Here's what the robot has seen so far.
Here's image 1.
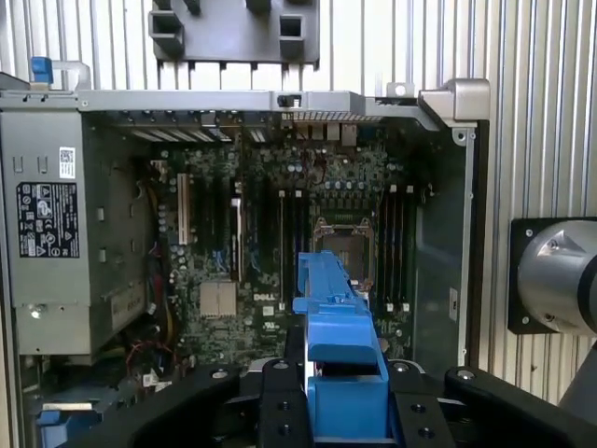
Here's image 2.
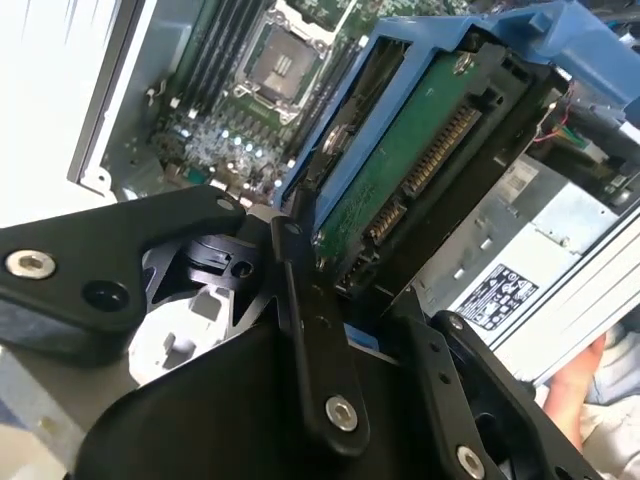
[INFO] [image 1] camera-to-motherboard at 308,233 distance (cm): 46.5
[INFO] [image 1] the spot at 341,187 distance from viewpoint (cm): 46.3
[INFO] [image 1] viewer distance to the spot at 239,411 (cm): 10.5
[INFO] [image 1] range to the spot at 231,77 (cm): 47.0
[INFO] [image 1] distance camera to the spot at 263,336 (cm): 47.9
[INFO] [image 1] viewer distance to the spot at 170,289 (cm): 46.4
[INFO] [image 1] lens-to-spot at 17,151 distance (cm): 30.7
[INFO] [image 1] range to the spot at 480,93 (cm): 31.4
